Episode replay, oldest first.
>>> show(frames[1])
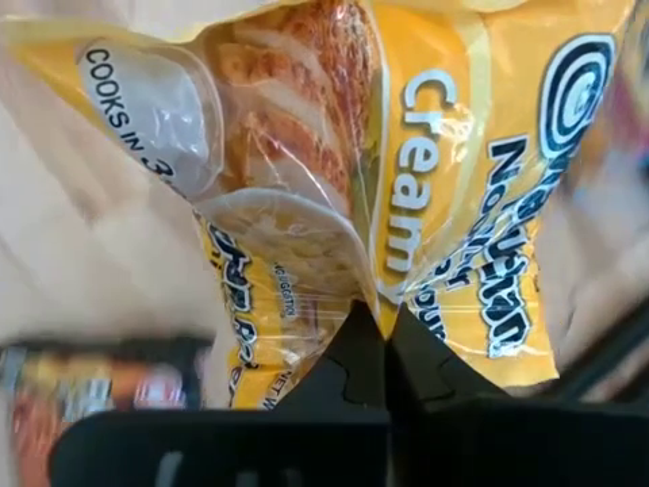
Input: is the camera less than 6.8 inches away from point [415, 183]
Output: Yes.
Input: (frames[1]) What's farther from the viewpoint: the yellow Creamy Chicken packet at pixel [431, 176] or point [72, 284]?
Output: point [72, 284]
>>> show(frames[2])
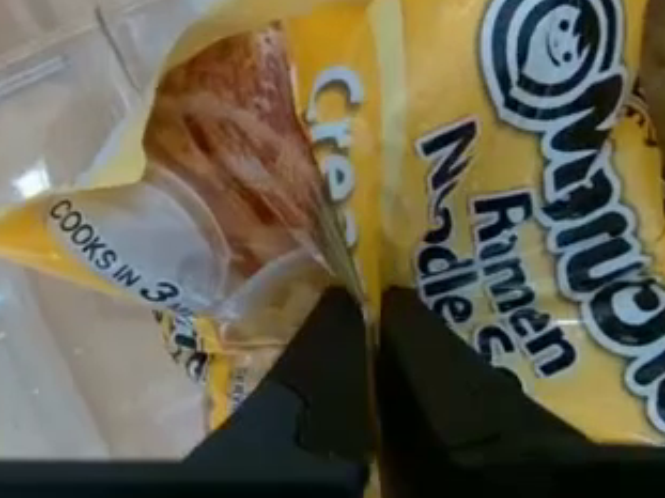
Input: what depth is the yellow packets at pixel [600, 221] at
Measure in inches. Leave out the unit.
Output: 4.2
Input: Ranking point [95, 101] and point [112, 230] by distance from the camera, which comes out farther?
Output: point [95, 101]
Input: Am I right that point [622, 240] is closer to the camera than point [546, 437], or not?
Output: No.
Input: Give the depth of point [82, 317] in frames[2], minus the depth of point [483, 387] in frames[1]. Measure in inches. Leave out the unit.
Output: 3.3
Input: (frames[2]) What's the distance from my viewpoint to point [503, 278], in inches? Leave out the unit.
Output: 4.3
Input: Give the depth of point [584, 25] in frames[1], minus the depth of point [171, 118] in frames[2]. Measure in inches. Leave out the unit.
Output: -0.8
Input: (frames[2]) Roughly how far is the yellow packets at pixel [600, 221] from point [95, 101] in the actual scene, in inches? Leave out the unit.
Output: 3.9
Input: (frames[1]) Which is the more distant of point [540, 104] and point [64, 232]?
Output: point [64, 232]
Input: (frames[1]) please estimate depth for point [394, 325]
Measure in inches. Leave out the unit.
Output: 3.4
